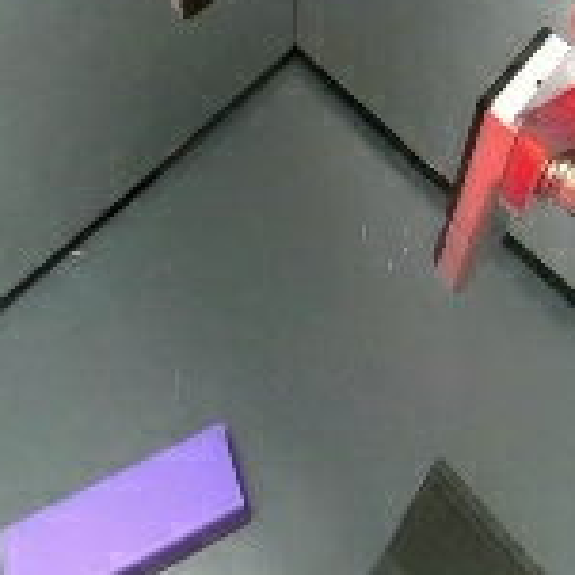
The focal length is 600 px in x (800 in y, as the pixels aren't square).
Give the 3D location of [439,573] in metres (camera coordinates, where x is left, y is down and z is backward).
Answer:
(-0.064, 0.089, -0.257)

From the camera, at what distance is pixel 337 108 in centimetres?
38.9

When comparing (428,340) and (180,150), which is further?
(180,150)

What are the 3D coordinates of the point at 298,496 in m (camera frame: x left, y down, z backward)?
(-0.005, 0.073, -0.286)

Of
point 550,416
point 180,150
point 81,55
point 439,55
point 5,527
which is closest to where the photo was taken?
point 5,527

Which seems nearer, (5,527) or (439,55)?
(5,527)

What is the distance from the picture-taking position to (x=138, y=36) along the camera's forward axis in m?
0.342

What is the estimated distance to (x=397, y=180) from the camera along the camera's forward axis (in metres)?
0.364

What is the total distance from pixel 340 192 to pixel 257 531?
158 millimetres

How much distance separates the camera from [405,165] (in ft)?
1.213

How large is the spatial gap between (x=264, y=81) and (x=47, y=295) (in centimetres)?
17.5

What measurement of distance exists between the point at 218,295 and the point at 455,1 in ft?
0.622

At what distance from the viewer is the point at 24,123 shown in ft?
1.033

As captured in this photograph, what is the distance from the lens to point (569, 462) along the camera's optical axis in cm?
29.4

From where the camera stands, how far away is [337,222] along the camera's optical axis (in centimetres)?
35.1

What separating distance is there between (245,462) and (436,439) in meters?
0.093

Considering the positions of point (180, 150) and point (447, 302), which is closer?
point (447, 302)

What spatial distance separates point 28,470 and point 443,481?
0.192m

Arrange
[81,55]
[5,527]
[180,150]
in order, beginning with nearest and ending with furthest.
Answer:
1. [5,527]
2. [81,55]
3. [180,150]

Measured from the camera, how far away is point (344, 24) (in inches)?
14.95

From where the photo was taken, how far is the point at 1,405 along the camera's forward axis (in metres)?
0.302

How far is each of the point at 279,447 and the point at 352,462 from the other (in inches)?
1.39

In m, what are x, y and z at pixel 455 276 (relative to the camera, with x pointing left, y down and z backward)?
(-0.034, -0.002, -0.122)
